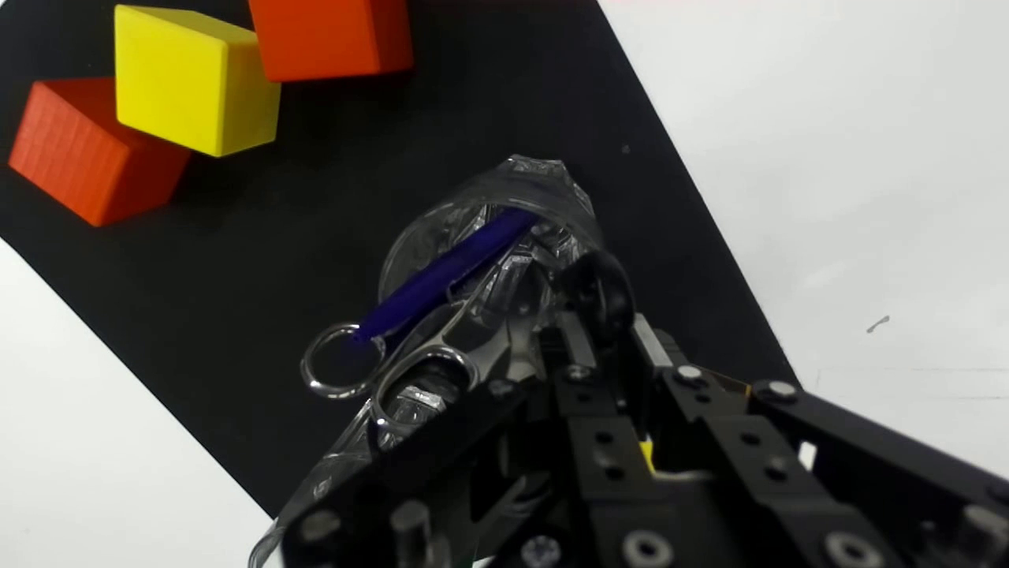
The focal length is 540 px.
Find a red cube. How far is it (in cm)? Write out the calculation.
Location: (319, 39)
Opposite edges: (258, 41), (411, 41)
Apparent size = 411 - 258 = 153 px
Actual size: about 6.6 cm
Distance from the camera = focal length * actual size / apparent size = 540 * 6.6 / 153 = 23.3 cm
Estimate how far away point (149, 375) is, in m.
0.37
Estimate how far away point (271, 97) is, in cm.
26.6
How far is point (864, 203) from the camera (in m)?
0.26
